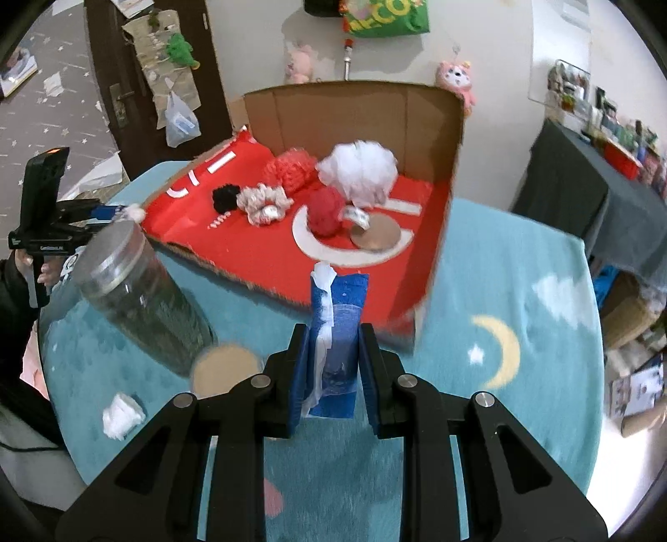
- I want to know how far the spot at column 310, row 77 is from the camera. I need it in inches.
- 41 inches
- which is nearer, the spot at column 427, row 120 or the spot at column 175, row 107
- the spot at column 427, row 120
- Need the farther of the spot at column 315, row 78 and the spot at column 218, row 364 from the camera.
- the spot at column 315, row 78
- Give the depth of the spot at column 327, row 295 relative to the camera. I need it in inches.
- 5 inches
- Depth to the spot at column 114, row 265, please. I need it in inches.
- 4 inches
